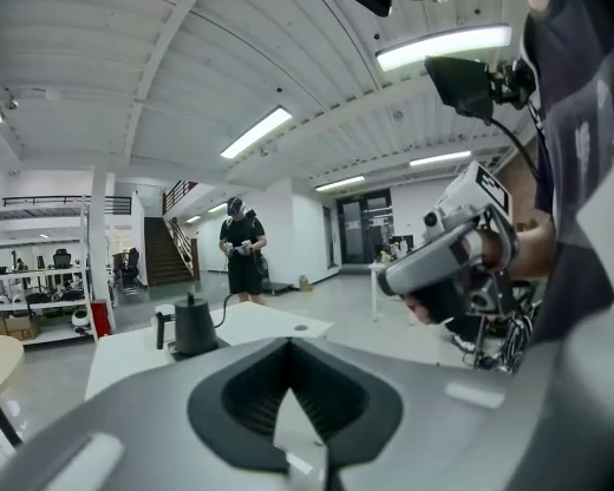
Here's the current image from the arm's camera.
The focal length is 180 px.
Do you have the kettle in sight? Answer yes or no.
=> Yes.
What's the as-the-crow-flies distance from the surface at (423, 167) to the surface at (361, 151)?
=> 175 cm.
need distance the surface at (326, 313) to the surface at (354, 325)
=> 57 cm.
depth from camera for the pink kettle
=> Pink kettle not found.
